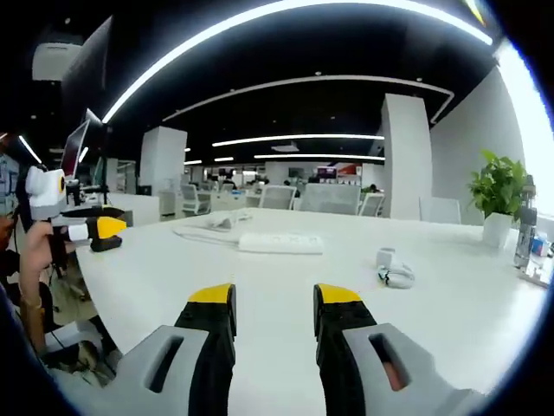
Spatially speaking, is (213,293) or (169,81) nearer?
(213,293)

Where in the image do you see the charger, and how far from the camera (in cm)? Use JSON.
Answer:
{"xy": [391, 267], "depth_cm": 29.1}

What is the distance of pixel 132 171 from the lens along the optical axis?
4.01 m

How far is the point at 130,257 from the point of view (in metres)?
0.28

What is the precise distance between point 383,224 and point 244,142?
4.45 meters

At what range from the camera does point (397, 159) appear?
7.642ft

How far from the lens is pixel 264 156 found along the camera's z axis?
4.59 m

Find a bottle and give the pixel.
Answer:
(524, 238)

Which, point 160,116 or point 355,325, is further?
point 160,116

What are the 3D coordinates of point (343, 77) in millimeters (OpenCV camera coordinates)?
(1028, -2010, 2138)

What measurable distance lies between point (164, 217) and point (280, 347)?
4549mm

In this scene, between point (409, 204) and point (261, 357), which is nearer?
point (261, 357)

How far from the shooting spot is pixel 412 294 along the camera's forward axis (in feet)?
0.66

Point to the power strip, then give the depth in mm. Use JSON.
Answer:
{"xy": [280, 244], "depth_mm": 419}

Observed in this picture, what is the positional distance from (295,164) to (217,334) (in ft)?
15.40

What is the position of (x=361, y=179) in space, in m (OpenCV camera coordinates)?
(2.152, -0.728, 4.232)

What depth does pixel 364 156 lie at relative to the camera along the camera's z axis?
4150mm

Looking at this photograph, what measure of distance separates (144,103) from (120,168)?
2236mm

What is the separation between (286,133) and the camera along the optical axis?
4370 millimetres

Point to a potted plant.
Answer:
(500, 186)

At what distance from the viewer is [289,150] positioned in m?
4.53
